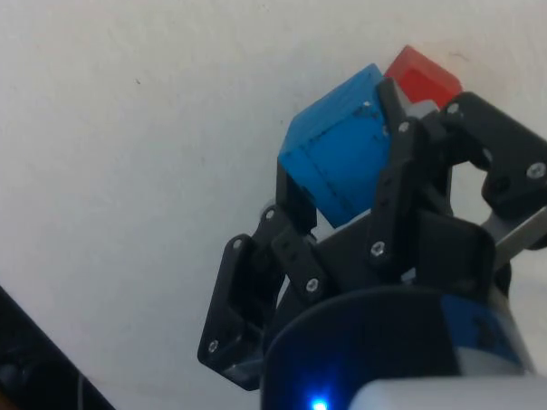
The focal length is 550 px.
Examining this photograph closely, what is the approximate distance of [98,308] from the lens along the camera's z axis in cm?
61.6

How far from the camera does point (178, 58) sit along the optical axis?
45.1cm

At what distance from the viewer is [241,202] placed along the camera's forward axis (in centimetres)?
51.5

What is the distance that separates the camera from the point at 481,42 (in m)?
0.410

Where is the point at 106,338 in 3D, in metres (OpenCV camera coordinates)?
(-0.193, 0.154, 0.639)

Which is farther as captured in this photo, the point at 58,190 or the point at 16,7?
the point at 58,190

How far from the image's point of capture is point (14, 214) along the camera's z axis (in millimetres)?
564

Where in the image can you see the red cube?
(422, 75)

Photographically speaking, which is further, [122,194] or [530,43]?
[122,194]

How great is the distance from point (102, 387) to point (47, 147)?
32.8 centimetres

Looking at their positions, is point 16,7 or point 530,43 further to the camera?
point 16,7

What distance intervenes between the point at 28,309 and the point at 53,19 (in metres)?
0.339

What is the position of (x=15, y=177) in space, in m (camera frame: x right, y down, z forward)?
(-0.248, -0.026, 0.539)

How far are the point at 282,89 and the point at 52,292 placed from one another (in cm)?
35.6

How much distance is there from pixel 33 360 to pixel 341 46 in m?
1.736

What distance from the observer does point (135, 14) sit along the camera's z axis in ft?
1.440

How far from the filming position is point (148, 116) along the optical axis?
0.483 metres

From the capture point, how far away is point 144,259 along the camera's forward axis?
22.42 inches

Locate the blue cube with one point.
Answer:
[337, 152]
